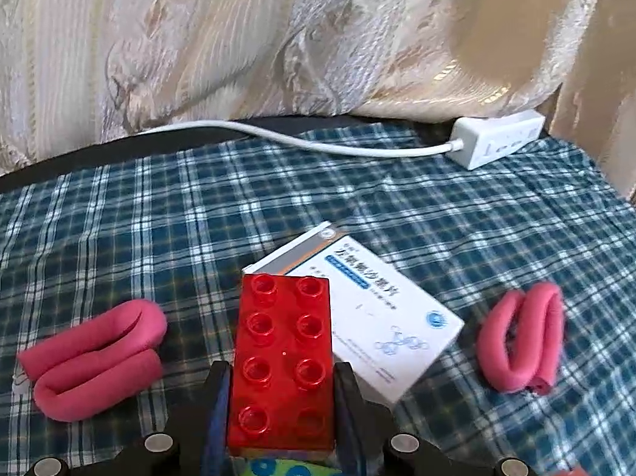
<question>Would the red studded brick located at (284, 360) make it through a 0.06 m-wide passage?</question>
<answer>yes</answer>
